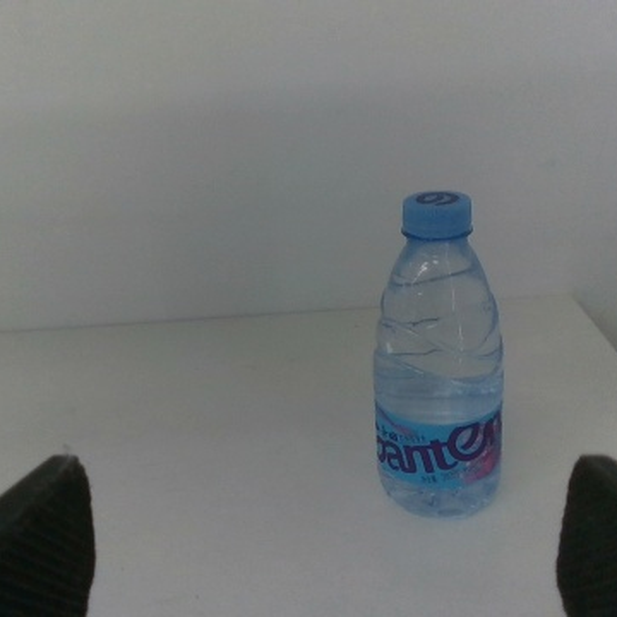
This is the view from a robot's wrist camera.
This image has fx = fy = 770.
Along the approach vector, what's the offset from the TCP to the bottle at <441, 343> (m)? 0.24 metres or so.
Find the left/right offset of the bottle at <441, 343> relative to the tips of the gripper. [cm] Should be 7 centimetres right.
